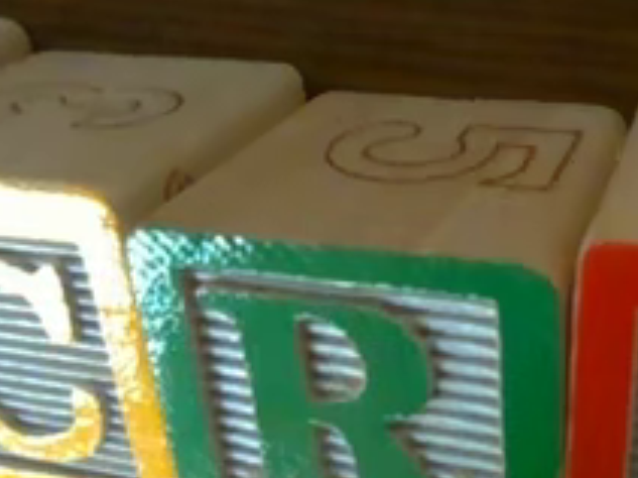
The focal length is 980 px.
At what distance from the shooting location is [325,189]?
0.236ft

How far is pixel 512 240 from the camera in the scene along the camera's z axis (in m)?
0.061

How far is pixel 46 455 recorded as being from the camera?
0.278 feet

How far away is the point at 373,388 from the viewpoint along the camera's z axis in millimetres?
67

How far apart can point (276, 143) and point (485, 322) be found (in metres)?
0.027

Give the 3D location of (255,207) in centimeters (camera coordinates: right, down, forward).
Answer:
(-0.4, -0.2, 7.0)

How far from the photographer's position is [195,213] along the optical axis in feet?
0.231

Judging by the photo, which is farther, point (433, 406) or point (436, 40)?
point (436, 40)

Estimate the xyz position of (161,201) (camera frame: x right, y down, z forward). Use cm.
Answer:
(-1.1, -0.3, 7.4)

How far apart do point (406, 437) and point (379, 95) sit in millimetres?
35

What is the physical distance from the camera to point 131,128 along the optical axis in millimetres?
82

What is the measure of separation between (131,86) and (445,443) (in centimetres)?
4.5

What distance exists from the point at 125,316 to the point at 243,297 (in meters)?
0.011

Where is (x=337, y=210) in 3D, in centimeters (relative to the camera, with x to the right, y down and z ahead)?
(0.1, -0.2, 6.8)

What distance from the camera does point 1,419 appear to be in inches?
3.33

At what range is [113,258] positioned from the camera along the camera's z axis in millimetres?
72

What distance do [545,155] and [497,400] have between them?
0.068ft

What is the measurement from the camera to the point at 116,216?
7.1 cm
